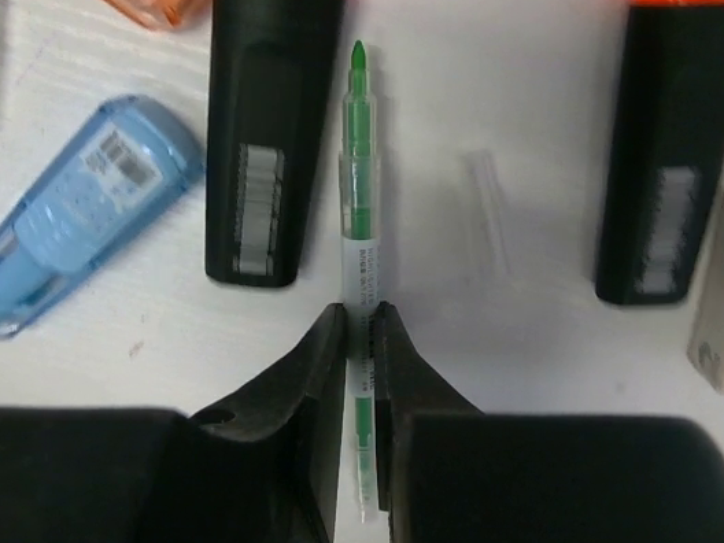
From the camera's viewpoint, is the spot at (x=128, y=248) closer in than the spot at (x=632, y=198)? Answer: no
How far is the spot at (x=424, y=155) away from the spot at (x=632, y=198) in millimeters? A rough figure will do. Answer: 51
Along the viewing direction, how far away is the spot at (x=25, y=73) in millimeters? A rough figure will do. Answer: 130
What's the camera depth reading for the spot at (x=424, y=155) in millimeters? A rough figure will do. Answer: 133
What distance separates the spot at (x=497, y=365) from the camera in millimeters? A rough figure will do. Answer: 159
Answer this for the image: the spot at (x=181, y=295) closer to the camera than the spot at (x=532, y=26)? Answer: no
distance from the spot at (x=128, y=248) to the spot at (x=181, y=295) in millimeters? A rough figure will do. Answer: 19
